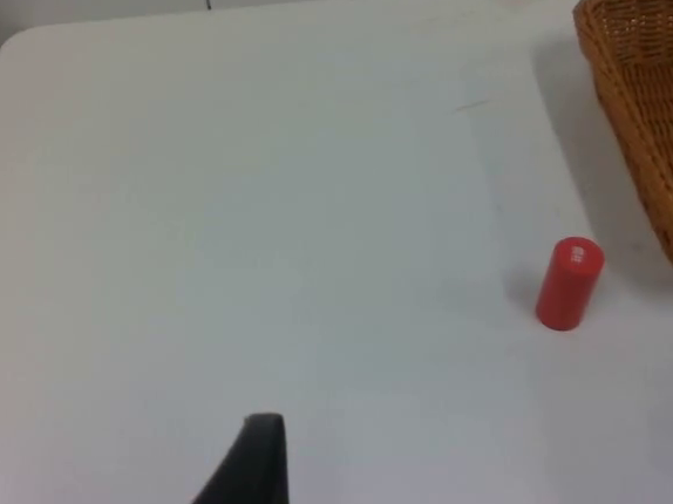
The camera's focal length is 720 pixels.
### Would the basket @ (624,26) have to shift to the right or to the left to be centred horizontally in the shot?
left

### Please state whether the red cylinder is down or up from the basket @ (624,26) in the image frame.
down

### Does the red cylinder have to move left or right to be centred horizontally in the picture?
left

